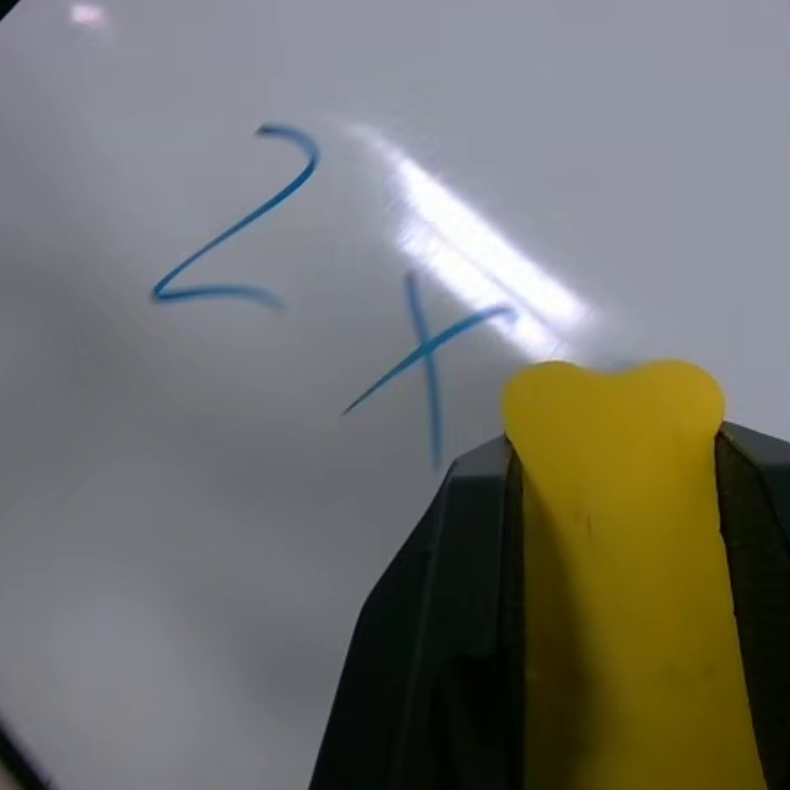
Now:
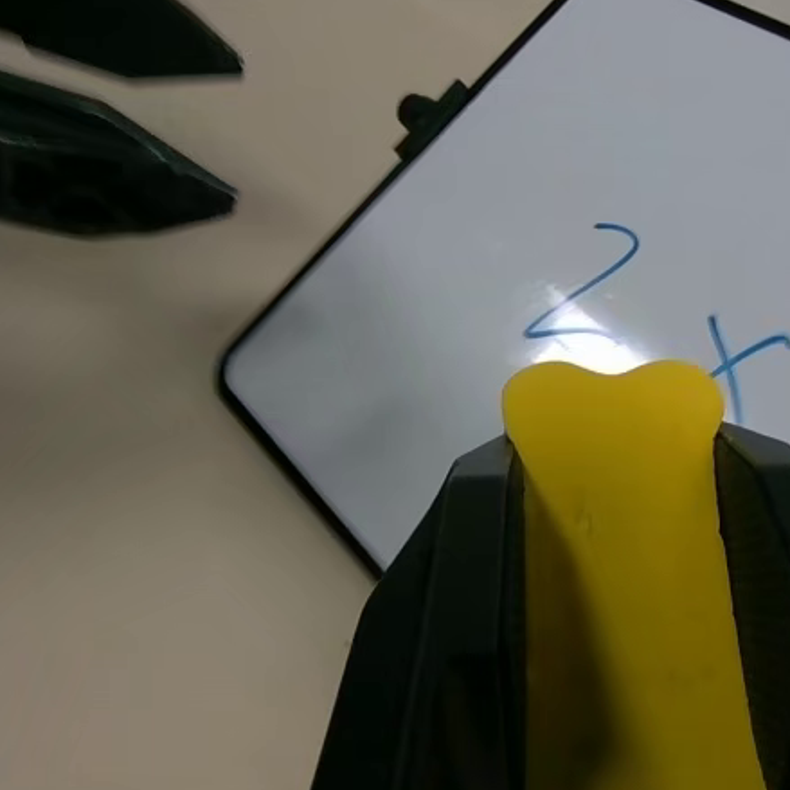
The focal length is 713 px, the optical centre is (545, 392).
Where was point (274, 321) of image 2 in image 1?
out of view
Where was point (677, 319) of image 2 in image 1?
[365, 277]
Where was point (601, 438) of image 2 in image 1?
moved
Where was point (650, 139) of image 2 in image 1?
[341, 0]
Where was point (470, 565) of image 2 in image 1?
on the gripper
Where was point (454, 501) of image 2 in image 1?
on the gripper
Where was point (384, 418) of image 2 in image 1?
out of view
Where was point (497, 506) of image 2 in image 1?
on the gripper
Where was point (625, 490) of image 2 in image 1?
moved
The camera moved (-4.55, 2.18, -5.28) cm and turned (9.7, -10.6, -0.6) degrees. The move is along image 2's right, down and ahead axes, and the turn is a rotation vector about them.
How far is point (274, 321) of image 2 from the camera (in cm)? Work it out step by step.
Same point in image 1: out of view, so can't triangulate
Estimated depth ≈ 23.4 cm
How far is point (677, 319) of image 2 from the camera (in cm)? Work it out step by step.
Same point in image 1: (365, 277)
Lens distortion: small
Corrected for the turn = (365, 277) rotated by (-9.7, 10.6, 0.6) degrees = (503, 399)
Parallax in x = 503 − 677 = -174 px
Pixels from centre = 503 − 545 = -42 px
Depth = (focal length × move right − pixels from centre × move ahead) / parallax = (713 × (-4.55) − (-42) × (-5.28)) / (-174) = (-3244.15 − 221.76) / (-174) = -3465.91 / (-174) = 19.9 cm
